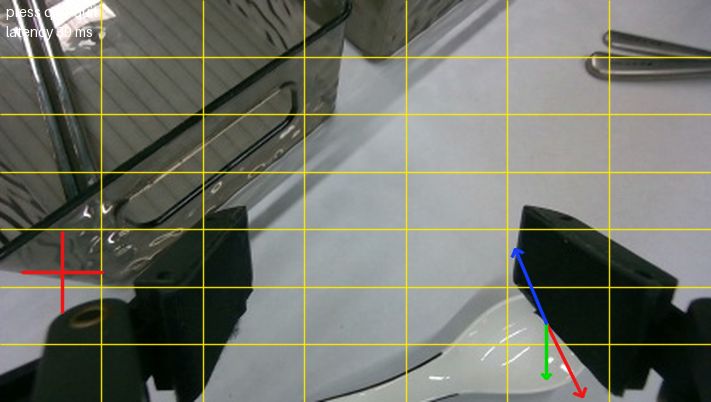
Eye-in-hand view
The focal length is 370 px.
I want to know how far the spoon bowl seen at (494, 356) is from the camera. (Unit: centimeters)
17.8 cm
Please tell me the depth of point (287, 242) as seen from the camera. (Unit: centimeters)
18.6 cm
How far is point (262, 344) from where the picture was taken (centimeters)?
16.9 cm
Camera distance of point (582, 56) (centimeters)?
24.5 cm
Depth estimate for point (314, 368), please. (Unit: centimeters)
16.8 cm
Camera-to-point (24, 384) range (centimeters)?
5.7 cm
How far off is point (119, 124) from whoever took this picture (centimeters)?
19.4 cm
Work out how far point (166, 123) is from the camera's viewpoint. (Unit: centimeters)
19.7 cm
